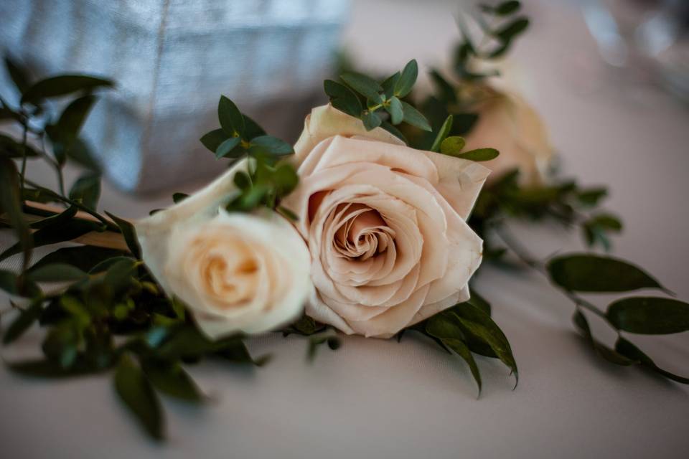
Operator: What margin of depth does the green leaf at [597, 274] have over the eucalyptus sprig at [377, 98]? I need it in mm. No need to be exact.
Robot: Approximately 50 mm.
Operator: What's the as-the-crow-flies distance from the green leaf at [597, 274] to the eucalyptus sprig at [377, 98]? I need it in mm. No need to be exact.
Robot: Approximately 126 mm.
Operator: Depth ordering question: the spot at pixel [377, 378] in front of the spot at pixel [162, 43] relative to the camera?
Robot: Yes.
